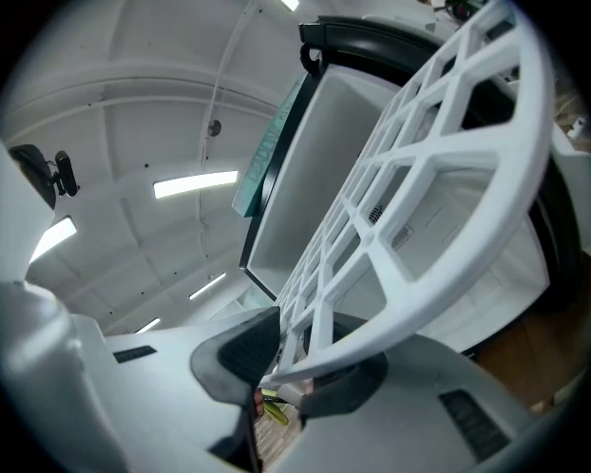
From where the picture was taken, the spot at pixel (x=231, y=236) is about 410cm away.
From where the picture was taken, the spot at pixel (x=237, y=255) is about 457cm away.
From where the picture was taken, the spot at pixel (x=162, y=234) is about 222cm away.
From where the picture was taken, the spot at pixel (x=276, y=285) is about 31cm away.
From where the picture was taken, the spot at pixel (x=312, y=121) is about 14cm away.
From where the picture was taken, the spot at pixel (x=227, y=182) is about 194cm away.
